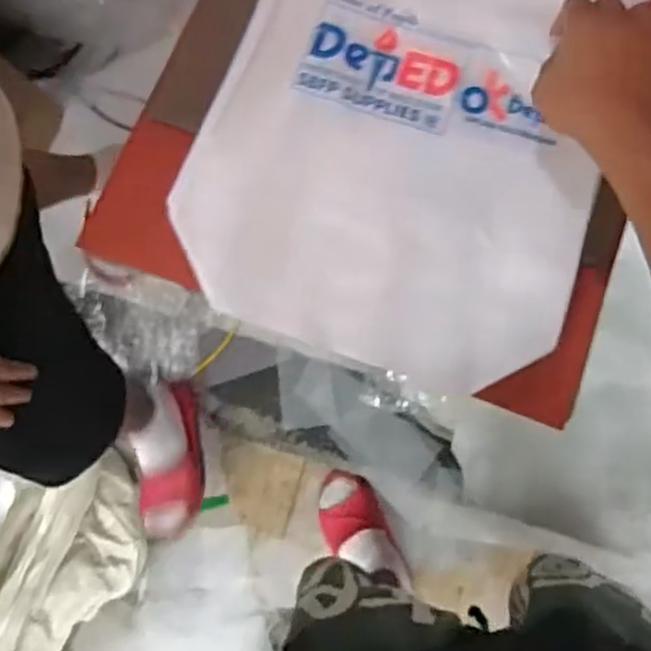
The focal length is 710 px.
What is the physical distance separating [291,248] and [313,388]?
2.811 ft

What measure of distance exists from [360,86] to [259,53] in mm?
86

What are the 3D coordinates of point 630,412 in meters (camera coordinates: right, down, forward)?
(0.355, 0.100, 0.814)

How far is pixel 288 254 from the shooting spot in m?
0.541

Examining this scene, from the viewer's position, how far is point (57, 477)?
917mm

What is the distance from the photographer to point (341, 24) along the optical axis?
1.872 feet

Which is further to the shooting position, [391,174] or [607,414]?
[607,414]

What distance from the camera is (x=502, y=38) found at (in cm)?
57.2

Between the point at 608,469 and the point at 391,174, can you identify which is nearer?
the point at 391,174

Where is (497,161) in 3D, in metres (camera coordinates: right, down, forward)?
(0.136, -0.128, 0.535)

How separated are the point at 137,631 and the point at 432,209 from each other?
120.9 cm

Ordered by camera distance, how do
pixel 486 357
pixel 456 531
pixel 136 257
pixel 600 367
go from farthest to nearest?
pixel 456 531, pixel 600 367, pixel 136 257, pixel 486 357

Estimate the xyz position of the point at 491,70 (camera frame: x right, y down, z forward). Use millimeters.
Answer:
(136, -209, 548)

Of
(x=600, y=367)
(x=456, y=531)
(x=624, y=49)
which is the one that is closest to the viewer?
(x=624, y=49)

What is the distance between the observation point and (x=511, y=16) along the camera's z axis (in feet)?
1.863

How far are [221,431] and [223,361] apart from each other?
0.135 m

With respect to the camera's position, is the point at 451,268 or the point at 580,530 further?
the point at 580,530

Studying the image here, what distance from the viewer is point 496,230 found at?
0.524 meters

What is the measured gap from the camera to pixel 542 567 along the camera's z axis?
2.898 ft

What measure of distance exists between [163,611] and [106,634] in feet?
0.351

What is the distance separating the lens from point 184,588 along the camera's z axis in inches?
57.86

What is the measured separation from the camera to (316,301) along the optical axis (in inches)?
21.19

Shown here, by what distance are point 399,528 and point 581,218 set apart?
979 mm
